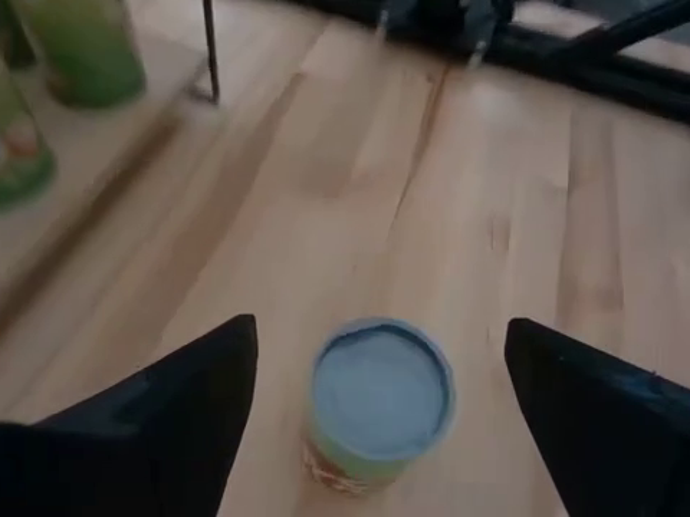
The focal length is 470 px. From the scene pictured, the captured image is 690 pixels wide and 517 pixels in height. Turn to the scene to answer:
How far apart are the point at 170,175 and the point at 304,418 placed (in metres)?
0.219

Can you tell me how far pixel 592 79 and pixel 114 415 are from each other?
59.8cm

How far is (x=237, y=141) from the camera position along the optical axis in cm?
40.2

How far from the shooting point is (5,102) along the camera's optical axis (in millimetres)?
239

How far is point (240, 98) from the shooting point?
0.438 m

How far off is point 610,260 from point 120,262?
14.89 inches

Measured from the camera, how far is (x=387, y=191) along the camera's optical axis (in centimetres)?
39.0

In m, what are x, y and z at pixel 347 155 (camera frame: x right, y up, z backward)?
(0.002, 0.090, -0.409)

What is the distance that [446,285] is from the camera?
341mm

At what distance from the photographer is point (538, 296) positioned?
0.346 metres

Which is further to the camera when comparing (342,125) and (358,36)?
(358,36)

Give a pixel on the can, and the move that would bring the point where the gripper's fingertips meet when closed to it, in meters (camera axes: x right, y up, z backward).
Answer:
(380, 395), offset (0.004, -0.040, -0.093)

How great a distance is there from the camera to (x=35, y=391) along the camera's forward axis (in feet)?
0.860

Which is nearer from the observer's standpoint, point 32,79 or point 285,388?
point 285,388

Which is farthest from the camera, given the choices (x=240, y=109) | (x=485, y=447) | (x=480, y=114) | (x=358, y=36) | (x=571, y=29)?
(x=571, y=29)

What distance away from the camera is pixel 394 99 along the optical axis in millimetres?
470

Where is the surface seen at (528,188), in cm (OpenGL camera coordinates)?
(16.6, 6.3, -41.9)

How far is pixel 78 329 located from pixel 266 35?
0.376m
